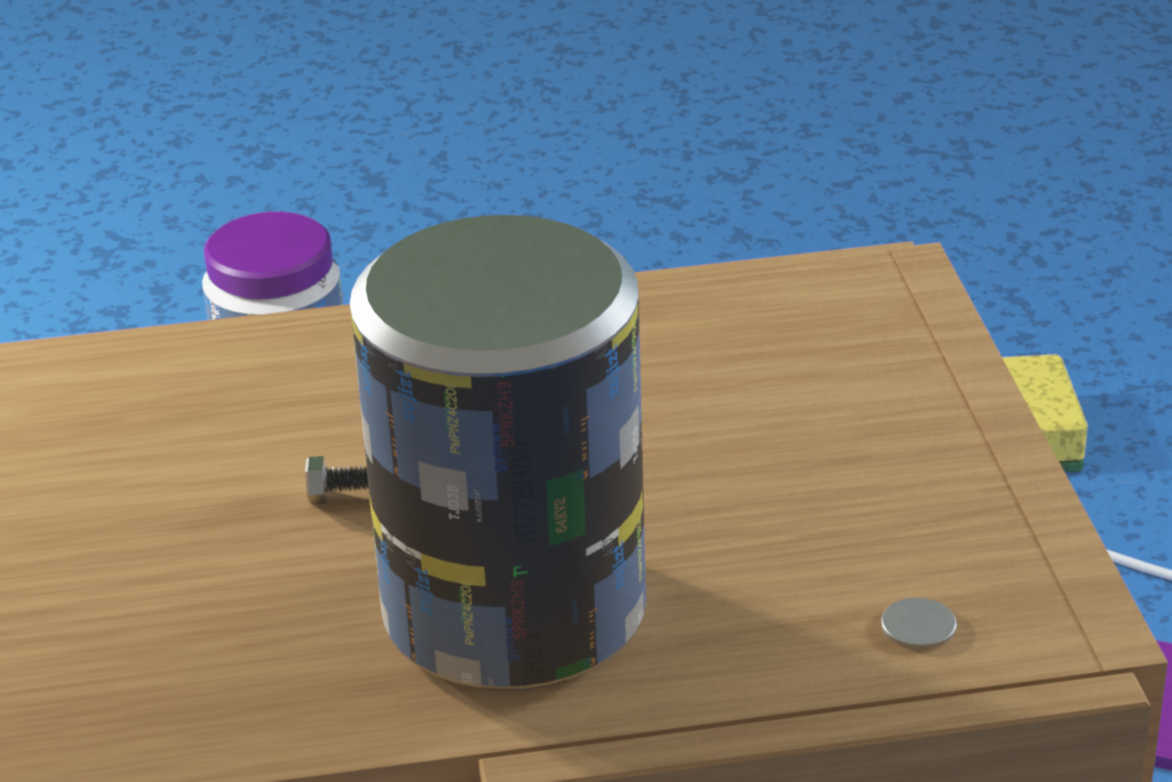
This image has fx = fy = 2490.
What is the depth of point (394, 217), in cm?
141.7
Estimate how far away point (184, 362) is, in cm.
81.0
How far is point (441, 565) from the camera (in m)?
0.646
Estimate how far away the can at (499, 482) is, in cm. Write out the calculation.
Real size ≈ 12.7 cm
Endpoints: (492, 215), (505, 690)
Apparent size = √((505 - 492)² + (690 - 215)²) = 475 px
Depth = focal length · real size / apparent size = 2490 · 12.7 / 475 = 66.6 cm
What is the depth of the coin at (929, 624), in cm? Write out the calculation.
Real size ≈ 2.0 cm
Endpoints: (882, 624), (955, 624)
Apparent size = 955 - 882 = 73 px
Depth = focal length · real size / apparent size = 2490 · 2.0 / 73 = 68.2 cm
